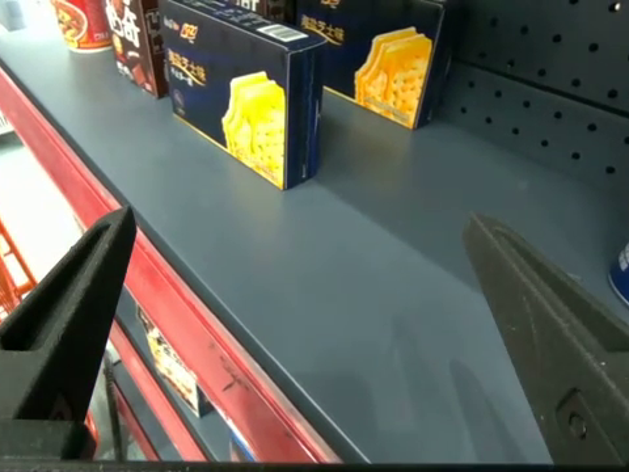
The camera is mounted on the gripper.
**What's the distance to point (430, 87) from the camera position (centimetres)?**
Approximately 35.0 centimetres

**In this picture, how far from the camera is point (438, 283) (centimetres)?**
Approximately 25.1 centimetres

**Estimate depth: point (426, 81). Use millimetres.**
Approximately 343 millimetres

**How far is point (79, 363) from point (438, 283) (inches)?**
Approximately 8.1 inches

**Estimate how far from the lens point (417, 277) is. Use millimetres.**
Approximately 254 millimetres

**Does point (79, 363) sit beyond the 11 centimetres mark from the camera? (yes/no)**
No

